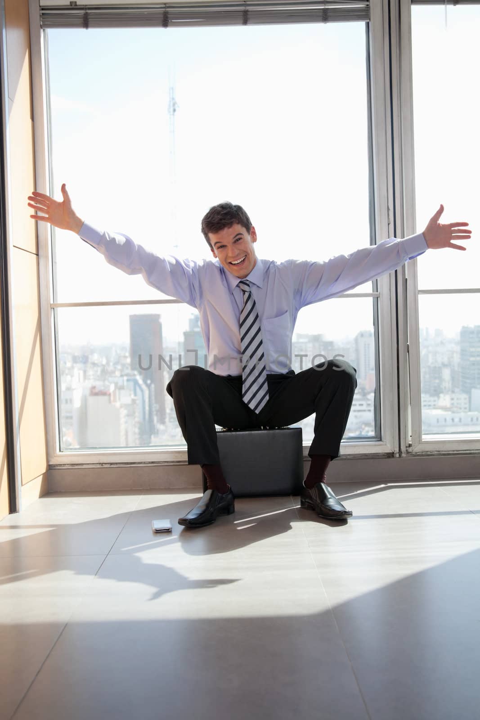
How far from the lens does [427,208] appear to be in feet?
10.0

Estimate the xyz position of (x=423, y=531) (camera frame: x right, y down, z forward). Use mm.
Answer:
(630, 589, 2141)

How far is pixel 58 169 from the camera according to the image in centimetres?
307

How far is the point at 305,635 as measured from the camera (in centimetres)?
136

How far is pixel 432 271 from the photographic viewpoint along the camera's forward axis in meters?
3.08

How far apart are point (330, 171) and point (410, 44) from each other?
0.70m

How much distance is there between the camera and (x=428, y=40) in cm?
305

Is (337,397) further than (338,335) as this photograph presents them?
No

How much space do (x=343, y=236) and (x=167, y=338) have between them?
101 centimetres

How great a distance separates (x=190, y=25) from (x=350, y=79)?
0.83 meters

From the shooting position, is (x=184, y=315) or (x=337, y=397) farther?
(x=184, y=315)

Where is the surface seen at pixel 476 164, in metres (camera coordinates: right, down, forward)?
(1.16, -0.96, 3.07)

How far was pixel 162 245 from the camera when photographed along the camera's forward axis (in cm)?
308

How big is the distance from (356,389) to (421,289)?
0.59 metres

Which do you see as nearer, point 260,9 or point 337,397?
point 337,397

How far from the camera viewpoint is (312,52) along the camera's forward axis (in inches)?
121

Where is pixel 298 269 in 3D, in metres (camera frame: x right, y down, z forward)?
(0.26, -0.40, 2.78)

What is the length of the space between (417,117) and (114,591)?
2.57 m

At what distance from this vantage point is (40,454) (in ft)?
9.59

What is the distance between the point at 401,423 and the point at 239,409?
872mm

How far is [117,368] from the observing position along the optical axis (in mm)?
3068
